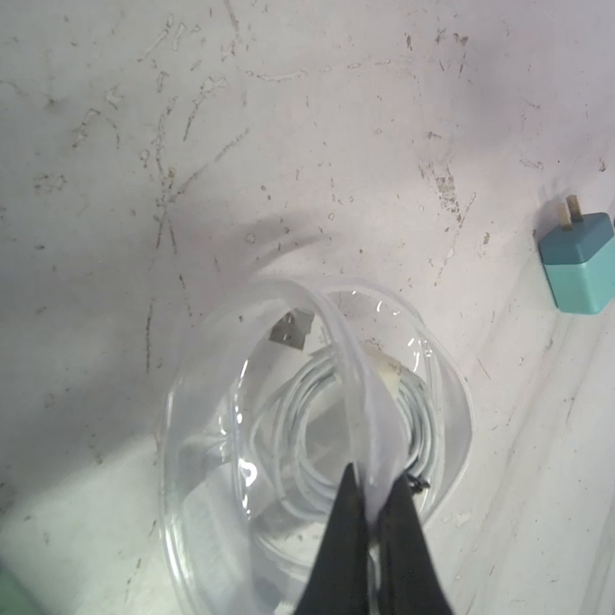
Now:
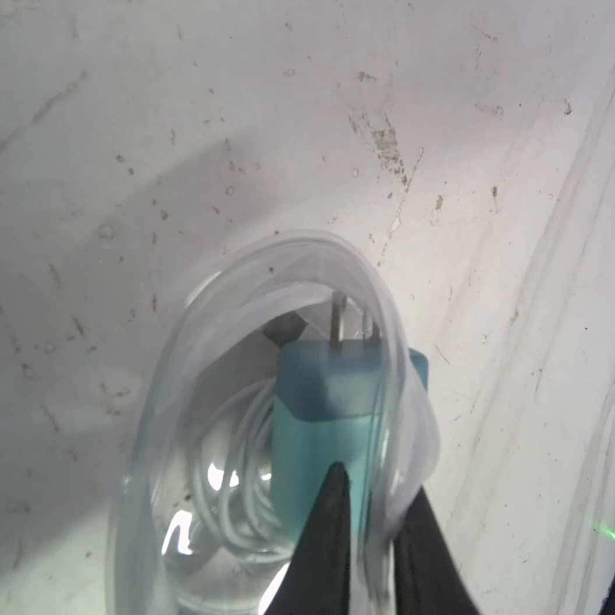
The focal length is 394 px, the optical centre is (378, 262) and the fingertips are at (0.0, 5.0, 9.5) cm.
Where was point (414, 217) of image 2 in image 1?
[465, 249]
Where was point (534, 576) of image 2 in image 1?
[562, 598]
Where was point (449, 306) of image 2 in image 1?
[491, 327]
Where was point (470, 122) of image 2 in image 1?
[515, 174]
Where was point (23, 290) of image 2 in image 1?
[197, 273]
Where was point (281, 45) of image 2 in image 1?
[373, 111]
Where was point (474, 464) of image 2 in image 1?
[508, 474]
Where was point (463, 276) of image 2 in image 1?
[504, 302]
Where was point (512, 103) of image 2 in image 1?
[552, 160]
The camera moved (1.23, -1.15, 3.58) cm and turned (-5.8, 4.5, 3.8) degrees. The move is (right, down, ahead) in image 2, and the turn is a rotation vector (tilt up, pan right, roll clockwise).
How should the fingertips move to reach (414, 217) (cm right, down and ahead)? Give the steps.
Match in image 1: (465, 249)
Lens distortion: small
Without the rotation = (465, 249) rotated by (5.8, -4.5, -3.8) degrees = (431, 205)
Parallax in x = 431 − 414 = 17 px
Pixels from centre = 431 − 378 = 53 px
Depth = (focal length × move right − pixels from centre × move ahead) / parallax = (394 × 1.23 − 53 × 3.58) / 17 = (484.62 − 189.74) / 17 = 294.88 / 17 = 17.3 cm
Right of the camera = (x − centre x) × depth / focal length = (414 − 378) × 17.3 / 394 = 1.6 cm
Down from the camera = (y − centre y) × depth / focal length = (217 − 262) × 17.3 / 394 = -2.0 cm
Offset = (right, down, depth) − fingertips = (1.6, -2.0, 17.3) − (0.0, 5.0, 9.5) = (1.6, -7.0, 7.8) cm
Between the fingers? no
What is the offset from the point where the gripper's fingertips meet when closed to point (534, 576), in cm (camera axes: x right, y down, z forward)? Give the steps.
Match in image 1: (562, 598)
Lens distortion: small
Without the rotation = (562, 598) rotated by (5.8, -4.5, -3.8) degrees = (532, 515)
Parallax in y = 515 − 576 = -61 px
Pixels from centre = 515 − 262 = 253 px
Depth = (focal length × move down − pixels from centre × move ahead) / parallax = (394 × (-1.15) − 253 × 3.58) / (-61) = (-453.1 − 905.74) / (-61) = -1358.84 / (-61) = 22.3 cm
Right of the camera ≈ 8.9 cm
Down from the camera ≈ 16.7 cm
Offset = (right, down, depth) − fingertips = (8.9, 16.7, 22.3) − (0.0, 5.0, 9.5) = (8.9, 11.7, 12.8) cm
Between the fingers? no
